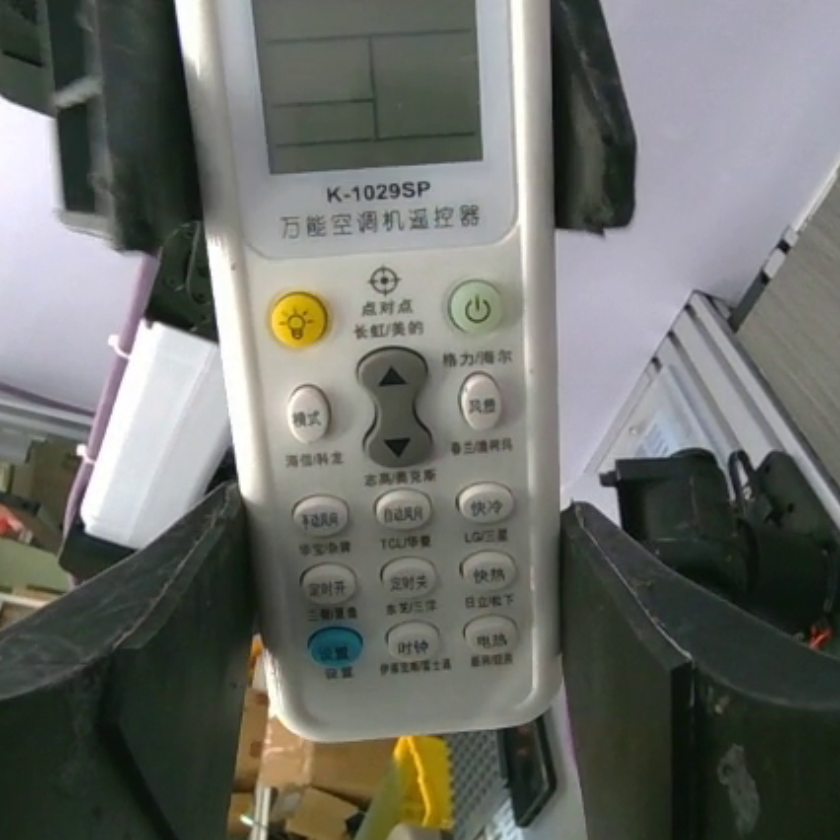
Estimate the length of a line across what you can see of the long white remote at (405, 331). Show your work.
True span: about 4.9 cm
Opposite edges: (221, 337), (554, 327)
Span in the image = sqrt((554 - 221)^2 + (337 - 327)^2) = 333 px
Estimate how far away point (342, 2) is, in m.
0.113
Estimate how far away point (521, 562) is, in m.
0.138
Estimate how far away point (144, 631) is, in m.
0.085
